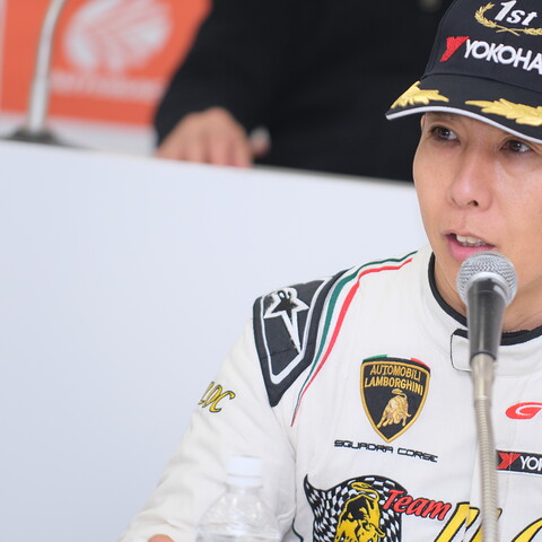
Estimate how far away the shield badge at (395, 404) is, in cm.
490.0
